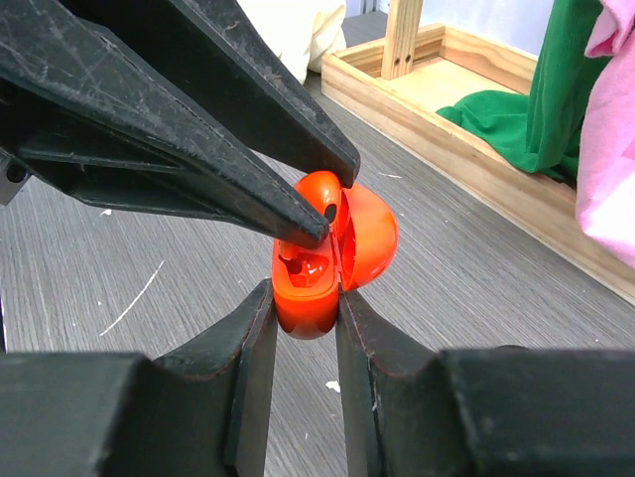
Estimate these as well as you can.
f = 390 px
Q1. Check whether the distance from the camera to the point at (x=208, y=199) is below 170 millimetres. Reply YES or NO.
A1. YES

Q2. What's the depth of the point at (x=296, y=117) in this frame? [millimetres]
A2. 94 millimetres

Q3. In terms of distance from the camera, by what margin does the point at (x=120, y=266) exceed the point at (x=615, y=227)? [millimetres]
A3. 66 millimetres

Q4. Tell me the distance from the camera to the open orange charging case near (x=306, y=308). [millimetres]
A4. 113 millimetres

